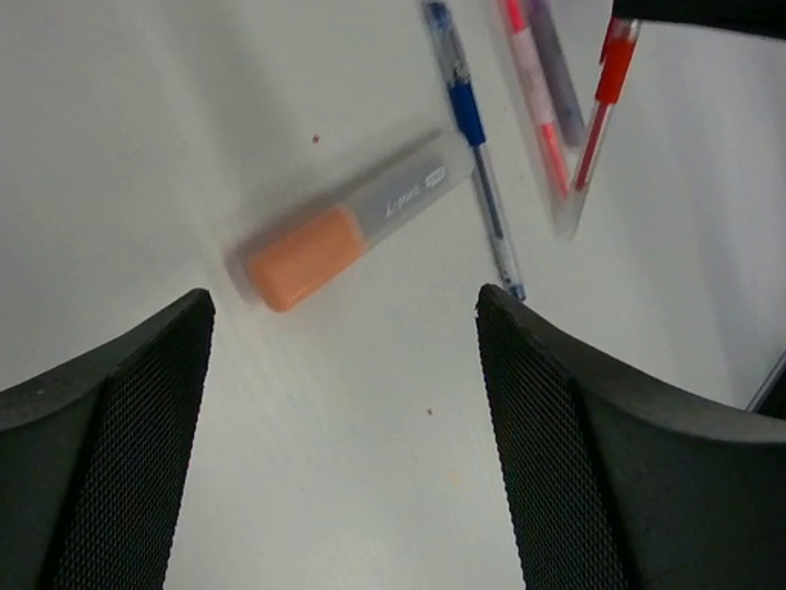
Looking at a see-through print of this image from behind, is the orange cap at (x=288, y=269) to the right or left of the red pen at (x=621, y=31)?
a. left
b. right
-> b.
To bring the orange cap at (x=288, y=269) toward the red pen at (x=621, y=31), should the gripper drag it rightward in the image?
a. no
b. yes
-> b.
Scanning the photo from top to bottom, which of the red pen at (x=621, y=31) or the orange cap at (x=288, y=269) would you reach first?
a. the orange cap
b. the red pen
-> b.
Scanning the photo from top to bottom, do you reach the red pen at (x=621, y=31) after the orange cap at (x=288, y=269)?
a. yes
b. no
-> b.
